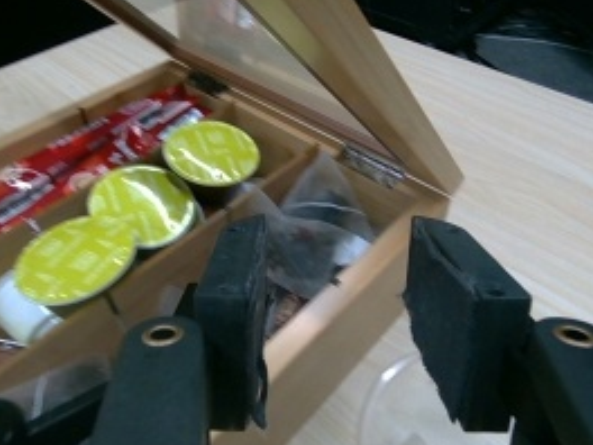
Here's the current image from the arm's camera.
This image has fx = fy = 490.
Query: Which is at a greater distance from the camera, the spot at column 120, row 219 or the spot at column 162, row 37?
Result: spot at column 162, row 37
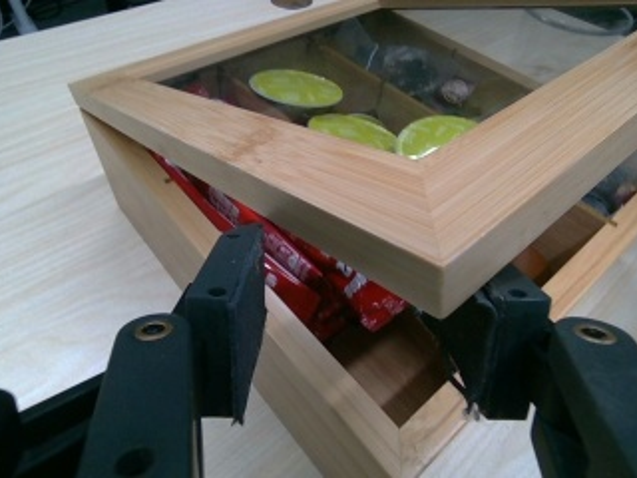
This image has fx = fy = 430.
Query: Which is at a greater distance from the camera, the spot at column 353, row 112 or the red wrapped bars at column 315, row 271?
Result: spot at column 353, row 112
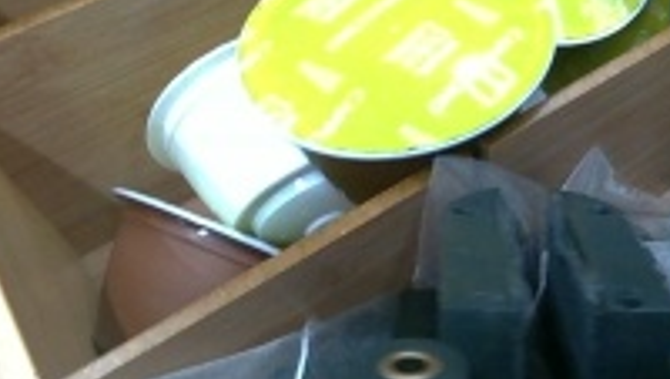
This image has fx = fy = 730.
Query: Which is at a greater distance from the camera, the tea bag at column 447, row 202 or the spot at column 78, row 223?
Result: spot at column 78, row 223
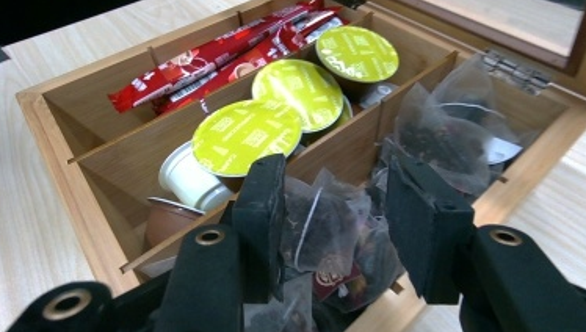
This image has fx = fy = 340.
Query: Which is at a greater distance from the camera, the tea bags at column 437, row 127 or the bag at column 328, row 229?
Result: tea bags
